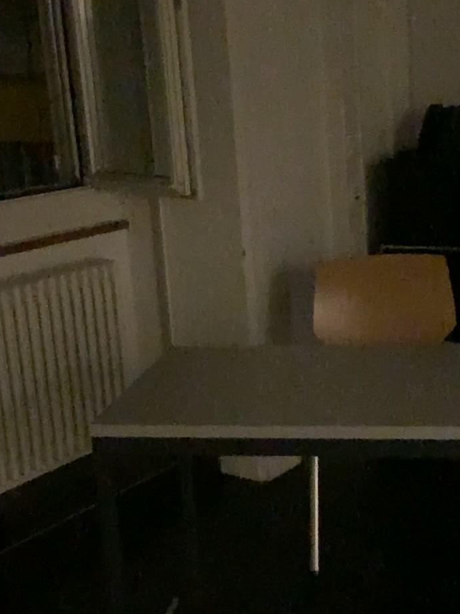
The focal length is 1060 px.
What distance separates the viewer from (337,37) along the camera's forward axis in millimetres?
3920

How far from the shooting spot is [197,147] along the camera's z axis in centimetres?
336

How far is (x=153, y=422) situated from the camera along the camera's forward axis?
2.13 metres

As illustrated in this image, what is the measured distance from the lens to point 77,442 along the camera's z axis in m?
3.56

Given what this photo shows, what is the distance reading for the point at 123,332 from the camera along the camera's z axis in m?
3.71

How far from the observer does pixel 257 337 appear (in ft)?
12.2

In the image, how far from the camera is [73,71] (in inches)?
141

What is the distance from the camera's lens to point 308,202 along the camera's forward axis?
3.80 m

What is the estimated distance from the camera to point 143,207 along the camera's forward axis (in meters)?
3.69
